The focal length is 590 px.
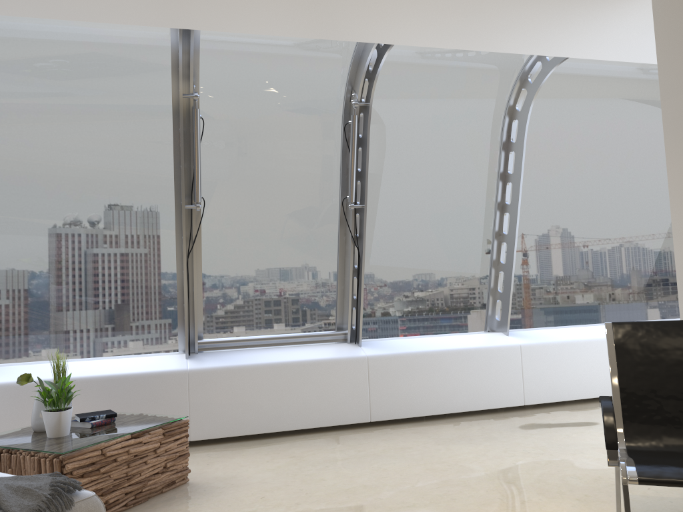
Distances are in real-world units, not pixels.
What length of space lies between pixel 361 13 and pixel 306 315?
2852mm

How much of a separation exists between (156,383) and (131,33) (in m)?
2.70

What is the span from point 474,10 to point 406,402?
328 centimetres

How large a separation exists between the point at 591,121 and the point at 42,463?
5552 mm

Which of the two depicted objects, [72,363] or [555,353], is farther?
[555,353]

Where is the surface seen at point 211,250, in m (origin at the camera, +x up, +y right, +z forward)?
(0.05, -1.15, 5.21)

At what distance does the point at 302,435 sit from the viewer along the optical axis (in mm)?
5032

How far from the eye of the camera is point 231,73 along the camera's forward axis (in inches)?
190

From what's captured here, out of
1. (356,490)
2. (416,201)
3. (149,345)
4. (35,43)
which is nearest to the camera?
(356,490)

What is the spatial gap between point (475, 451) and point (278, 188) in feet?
8.90

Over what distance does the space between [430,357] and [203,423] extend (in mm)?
2065

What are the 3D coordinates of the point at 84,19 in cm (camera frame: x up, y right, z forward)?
(143, -156, 358)

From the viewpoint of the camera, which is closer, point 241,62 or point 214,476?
point 214,476

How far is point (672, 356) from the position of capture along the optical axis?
284 centimetres

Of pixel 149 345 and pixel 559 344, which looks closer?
pixel 149 345

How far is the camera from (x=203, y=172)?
5056mm

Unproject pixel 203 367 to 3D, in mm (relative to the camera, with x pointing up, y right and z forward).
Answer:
(-919, -1134, 4868)

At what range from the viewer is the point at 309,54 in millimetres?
4841

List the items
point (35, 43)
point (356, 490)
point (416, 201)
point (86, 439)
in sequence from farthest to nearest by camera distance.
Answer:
point (416, 201) > point (35, 43) > point (356, 490) > point (86, 439)

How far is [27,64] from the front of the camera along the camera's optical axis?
14.6 ft

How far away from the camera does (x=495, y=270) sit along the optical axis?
19.7ft

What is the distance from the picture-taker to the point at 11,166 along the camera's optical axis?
15.3 ft

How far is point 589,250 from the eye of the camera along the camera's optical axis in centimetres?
629
